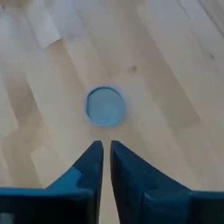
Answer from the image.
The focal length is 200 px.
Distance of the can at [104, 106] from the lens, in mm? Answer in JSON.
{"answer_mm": 343}
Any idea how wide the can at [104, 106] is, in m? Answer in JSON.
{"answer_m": 0.067}
